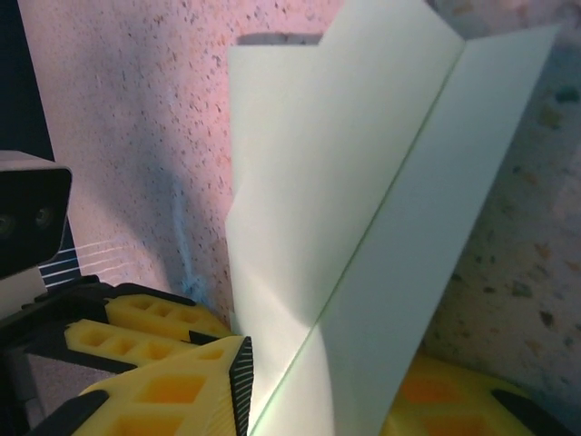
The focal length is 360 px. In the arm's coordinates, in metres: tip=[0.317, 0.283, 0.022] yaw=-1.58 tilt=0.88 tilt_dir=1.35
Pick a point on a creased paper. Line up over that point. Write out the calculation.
Creased paper: at (363, 182)
Where the gripper would land: (315, 343)
Error right in the picture ≈ 0.012 m
Error up in the picture ≈ 0.046 m
Picture right, in the arm's axes = (cos(yaw), sin(yaw)) = (cos(-1.58), sin(-1.58)) = (-0.009, -1.000)
Picture up, in the arm's axes = (-sin(yaw), cos(yaw)) = (1.000, -0.009)
Move = error right · picture right + error up · picture up = 0.012 · (-0.009, -1.000) + 0.046 · (1.000, -0.009) = (0.046, -0.012) m
New position = tip + move = (0.317, 0.283) + (0.046, -0.012) = (0.363, 0.271) m
Distance to move = √(0.046² + (-0.012)²) = 0.048 m
Lined up already (within 0.02 m)? 0.048 ≥ 0.02, so no
